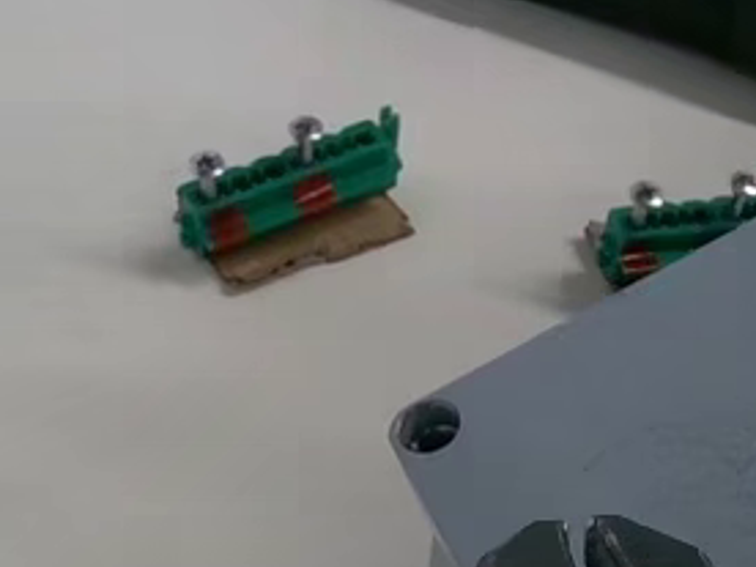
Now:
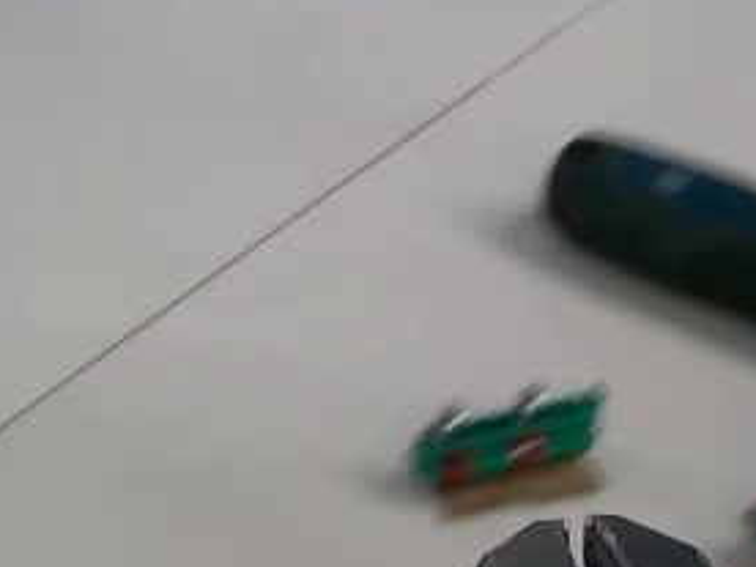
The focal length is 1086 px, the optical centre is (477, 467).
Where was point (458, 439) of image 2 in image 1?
[225, 197]
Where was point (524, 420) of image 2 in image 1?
[303, 165]
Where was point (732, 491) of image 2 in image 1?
[559, 216]
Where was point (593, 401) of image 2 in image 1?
[384, 132]
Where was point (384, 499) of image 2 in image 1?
[143, 284]
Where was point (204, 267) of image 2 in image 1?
out of view
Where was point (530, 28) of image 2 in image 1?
out of view
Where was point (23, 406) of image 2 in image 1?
out of view
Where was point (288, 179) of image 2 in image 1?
out of view
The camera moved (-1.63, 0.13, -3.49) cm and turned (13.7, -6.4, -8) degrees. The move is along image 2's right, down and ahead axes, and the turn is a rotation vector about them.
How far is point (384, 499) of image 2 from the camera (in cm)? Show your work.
In image 1: (143, 284)
Lens distortion: small
Without the rotation = (143, 284) rotated by (-13.7, 6.4, 8) degrees = (286, 512)
Shift in x = 286 - 384 = -98 px
Pixels from centre = 286 - 477 = -191 px
Depth = (focal length * move right - pixels from centre * move ahead) / shift = (1086 * (-1.63) - (-191) * (-3.49)) / (-98) = (-1770.18 - 666.59) / (-98) = -2436.77 / (-98) = 24.9 cm
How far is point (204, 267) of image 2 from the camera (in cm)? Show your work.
In image 1: out of view, so can't triangulate
Estimated depth: about 30.1 cm
